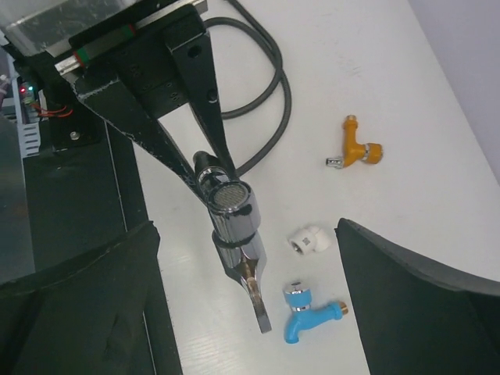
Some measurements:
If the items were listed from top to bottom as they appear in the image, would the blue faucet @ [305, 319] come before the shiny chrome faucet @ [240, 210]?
no
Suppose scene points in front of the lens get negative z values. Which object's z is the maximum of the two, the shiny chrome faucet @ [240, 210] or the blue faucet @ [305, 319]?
the shiny chrome faucet
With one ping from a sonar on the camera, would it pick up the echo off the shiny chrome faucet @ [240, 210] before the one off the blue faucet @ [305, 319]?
yes
